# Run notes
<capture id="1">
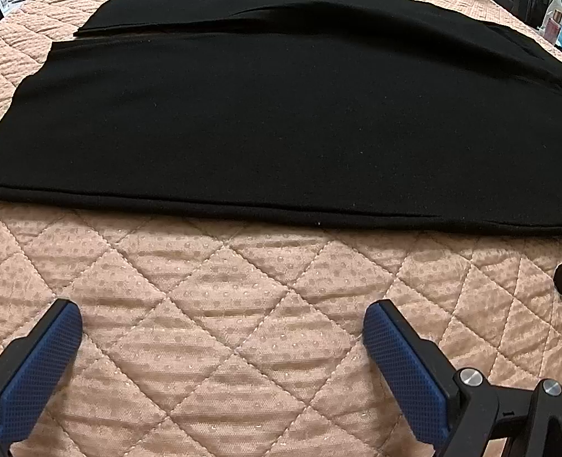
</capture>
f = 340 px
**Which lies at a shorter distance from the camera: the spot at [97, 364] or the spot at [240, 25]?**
The spot at [97, 364]

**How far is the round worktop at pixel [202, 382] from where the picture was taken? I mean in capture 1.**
9.8 cm

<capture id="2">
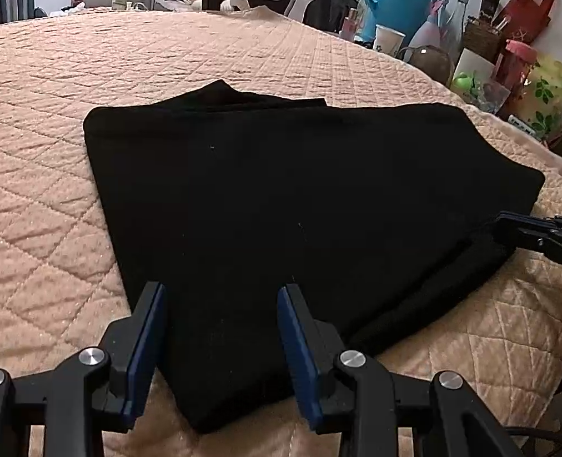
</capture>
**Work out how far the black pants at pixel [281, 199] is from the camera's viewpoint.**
18.1 cm

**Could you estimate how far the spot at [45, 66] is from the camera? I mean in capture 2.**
27.0 cm

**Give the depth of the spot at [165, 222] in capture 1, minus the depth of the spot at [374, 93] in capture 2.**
-30.2 cm

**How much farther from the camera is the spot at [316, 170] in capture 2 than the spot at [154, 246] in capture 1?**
8.5 cm

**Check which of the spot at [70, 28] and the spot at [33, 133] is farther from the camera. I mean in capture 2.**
The spot at [70, 28]

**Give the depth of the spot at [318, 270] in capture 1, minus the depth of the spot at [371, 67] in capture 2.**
-41.4 cm

